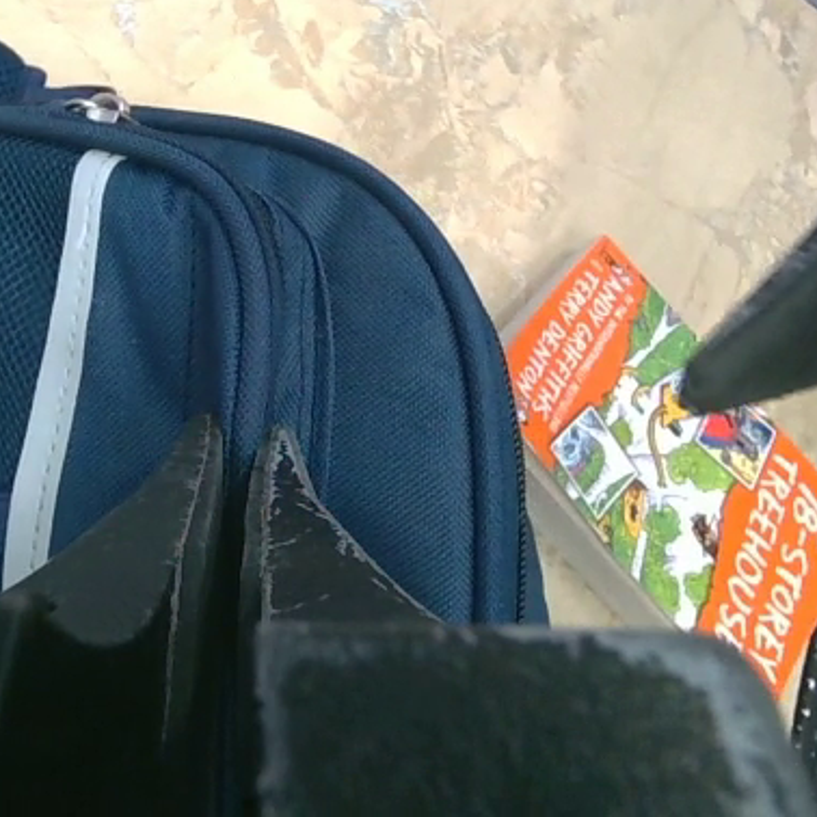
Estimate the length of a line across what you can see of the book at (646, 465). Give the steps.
True size ≈ 20.0 cm
Edge pixels: (517, 321), (806, 642)
Size in pixels = √((806 − 517)² + (642 − 321)²) = 432 px
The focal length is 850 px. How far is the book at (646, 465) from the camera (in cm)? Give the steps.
Depth = focal length × true size ÷ size in pixels = 850 × 20.0 ÷ 432 = 39.4 cm
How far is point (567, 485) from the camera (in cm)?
36.5
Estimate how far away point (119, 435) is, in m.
0.159
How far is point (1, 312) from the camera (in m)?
0.168
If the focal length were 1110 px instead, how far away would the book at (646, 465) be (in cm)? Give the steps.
Depth = focal length × true size ÷ size in pixels = 1110 × 20.0 ÷ 432 = 51.4 cm
